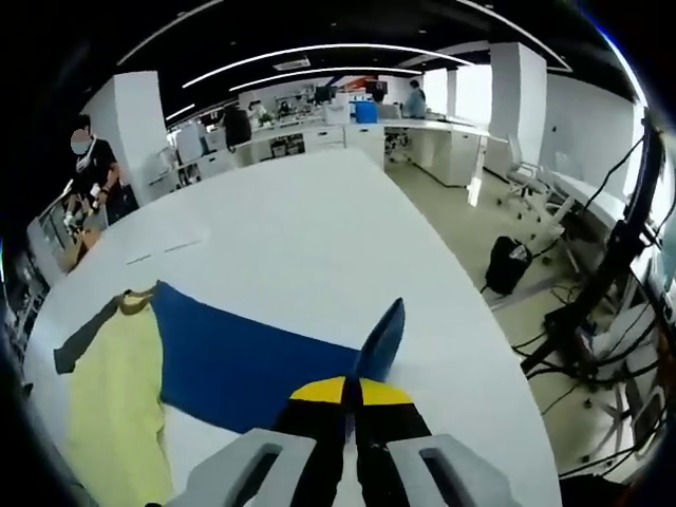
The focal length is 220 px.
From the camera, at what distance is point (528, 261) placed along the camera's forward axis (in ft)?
3.283

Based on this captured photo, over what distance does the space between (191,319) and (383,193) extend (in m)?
0.454

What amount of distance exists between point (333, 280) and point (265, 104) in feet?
22.738

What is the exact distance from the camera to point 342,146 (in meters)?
1.923

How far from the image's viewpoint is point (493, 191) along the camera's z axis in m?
2.361

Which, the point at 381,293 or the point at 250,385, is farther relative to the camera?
the point at 381,293

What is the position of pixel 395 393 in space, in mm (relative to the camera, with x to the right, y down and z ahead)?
(22, 55, 92)

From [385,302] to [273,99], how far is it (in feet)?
22.775

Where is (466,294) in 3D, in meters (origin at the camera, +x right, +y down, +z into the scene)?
(0.153, 0.025, 0.259)

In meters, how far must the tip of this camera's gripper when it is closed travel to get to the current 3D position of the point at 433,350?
0.114

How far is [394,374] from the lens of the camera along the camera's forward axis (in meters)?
0.195

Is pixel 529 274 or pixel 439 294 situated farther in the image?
pixel 529 274

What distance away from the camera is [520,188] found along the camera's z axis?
2037 mm

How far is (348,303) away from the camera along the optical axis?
0.865 feet

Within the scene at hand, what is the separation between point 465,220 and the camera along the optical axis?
5.989 ft

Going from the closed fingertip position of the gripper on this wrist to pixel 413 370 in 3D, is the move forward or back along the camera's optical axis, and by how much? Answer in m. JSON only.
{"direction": "forward", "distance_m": 0.068}

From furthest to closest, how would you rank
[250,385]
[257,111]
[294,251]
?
[257,111] → [294,251] → [250,385]

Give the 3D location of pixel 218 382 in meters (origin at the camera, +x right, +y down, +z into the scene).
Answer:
(-0.136, 0.114, 0.187)

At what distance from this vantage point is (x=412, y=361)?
0.203 meters

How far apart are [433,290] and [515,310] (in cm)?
122.5

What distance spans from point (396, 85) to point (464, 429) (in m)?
6.069

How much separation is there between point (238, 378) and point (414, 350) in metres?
0.184

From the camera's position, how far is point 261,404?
17.4 cm

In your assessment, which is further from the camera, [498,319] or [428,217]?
[428,217]

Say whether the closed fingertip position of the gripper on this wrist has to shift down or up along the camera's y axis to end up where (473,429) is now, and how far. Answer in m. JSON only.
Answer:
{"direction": "down", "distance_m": 0.084}

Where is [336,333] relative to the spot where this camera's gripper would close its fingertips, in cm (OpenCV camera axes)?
(-2.3, 0.7, 10.7)

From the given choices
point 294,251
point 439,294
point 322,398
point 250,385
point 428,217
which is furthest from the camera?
point 428,217
